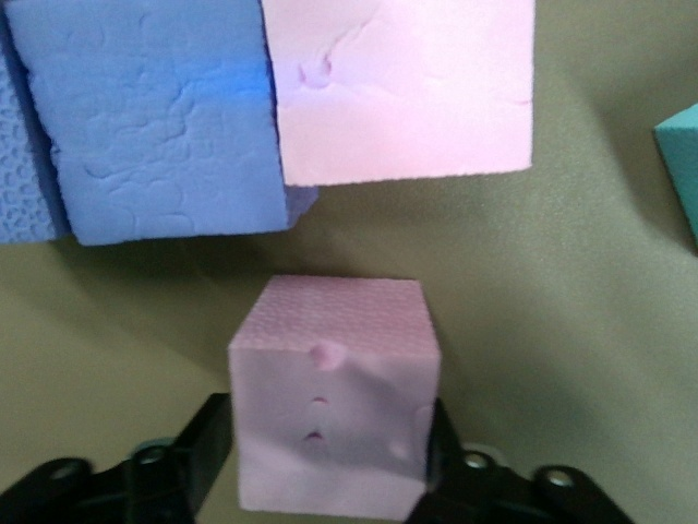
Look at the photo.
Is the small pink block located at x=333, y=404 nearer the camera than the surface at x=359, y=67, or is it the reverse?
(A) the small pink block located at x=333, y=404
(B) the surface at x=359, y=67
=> B
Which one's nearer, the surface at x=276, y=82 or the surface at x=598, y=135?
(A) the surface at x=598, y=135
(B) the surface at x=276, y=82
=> B
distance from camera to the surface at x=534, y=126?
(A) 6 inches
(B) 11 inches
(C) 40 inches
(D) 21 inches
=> A
